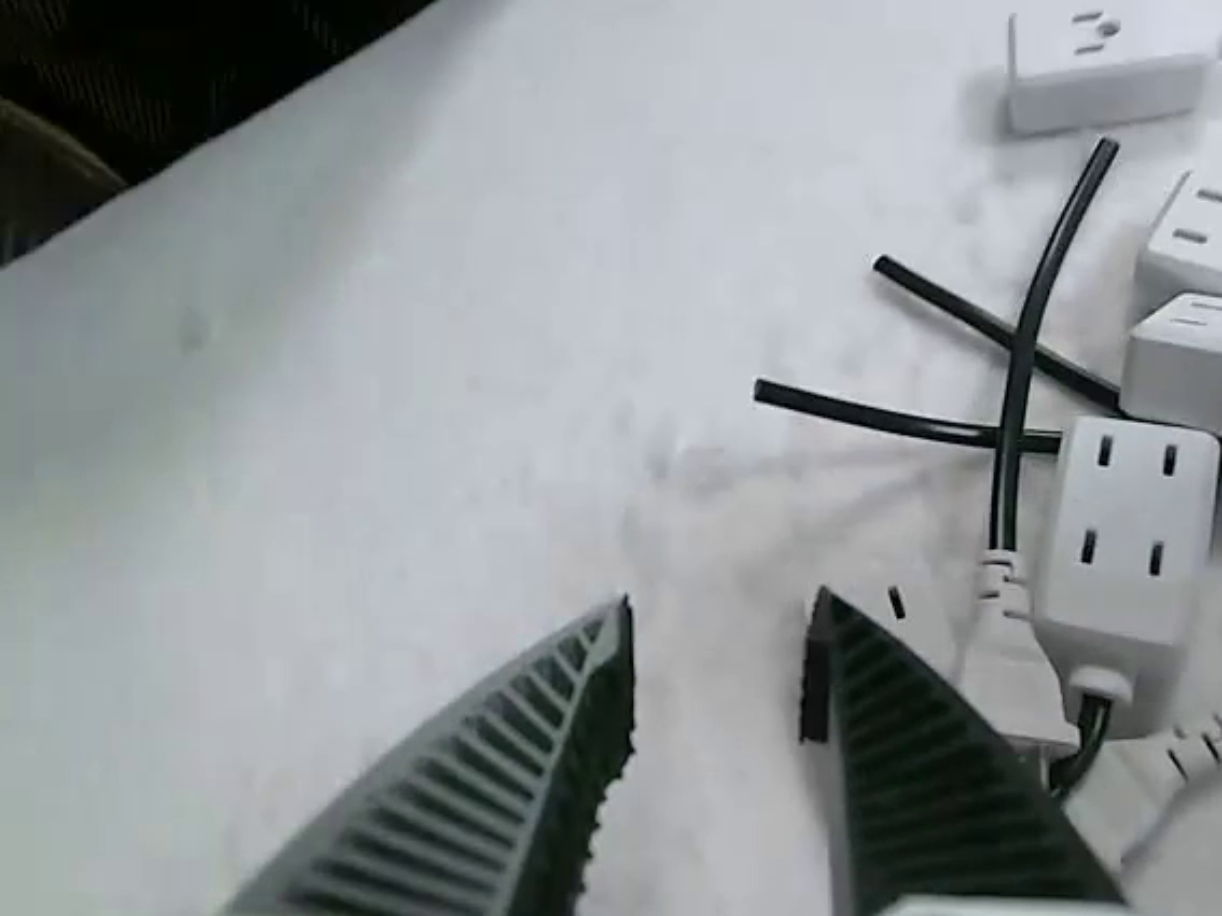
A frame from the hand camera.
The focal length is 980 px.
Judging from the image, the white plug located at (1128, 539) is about 0.05m long.
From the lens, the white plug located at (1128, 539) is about 0.17m away.
